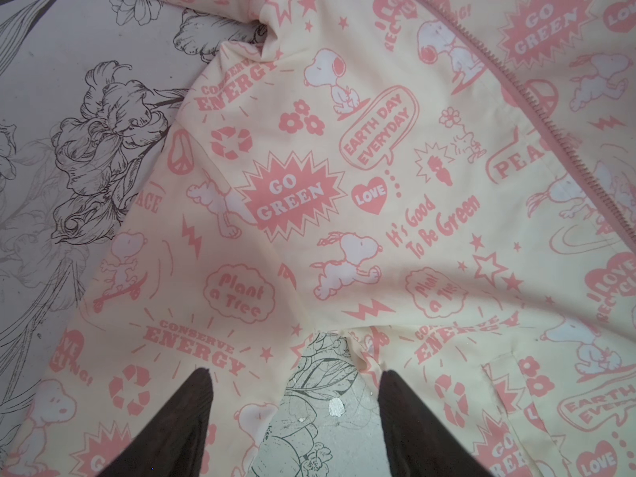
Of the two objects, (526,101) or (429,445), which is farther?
(526,101)

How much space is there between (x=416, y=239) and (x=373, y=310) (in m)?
0.058

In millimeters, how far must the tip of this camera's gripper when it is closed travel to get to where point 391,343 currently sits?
111

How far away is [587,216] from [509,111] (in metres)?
0.094

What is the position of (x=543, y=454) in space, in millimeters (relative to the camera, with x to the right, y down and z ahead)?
(151, 136, 194)

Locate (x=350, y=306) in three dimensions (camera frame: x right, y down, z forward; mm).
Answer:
(21, 43, 185)

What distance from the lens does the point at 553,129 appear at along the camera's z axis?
0.210 meters

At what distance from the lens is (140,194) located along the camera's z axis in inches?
7.73

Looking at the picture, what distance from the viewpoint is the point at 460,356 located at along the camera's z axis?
199mm

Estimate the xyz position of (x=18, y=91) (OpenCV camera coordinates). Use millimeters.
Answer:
(-246, -113, 199)

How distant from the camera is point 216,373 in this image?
188mm

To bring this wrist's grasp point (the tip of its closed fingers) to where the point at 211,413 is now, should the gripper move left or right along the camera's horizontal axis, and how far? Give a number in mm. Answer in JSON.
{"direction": "left", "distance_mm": 69}

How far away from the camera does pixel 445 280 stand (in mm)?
197

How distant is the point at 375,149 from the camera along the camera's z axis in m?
0.199

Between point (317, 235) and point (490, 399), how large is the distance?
0.161 meters

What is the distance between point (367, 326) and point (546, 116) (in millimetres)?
197

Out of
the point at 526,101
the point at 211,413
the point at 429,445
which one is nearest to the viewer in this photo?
the point at 429,445

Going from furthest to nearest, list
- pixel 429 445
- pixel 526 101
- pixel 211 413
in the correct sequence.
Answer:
pixel 526 101, pixel 211 413, pixel 429 445

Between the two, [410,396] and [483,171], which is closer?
[410,396]

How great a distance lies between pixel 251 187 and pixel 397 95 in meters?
0.126

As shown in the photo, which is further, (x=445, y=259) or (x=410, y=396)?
(x=445, y=259)

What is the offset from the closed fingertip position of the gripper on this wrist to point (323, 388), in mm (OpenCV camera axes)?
(10, 53, 100)

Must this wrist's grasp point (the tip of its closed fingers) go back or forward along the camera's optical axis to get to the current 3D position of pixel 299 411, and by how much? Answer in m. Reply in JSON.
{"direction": "forward", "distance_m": 0.098}

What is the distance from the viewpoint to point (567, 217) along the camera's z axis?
0.213 metres

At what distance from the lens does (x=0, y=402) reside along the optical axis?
17.7cm

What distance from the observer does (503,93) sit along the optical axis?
0.204 m

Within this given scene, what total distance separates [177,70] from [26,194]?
150 mm
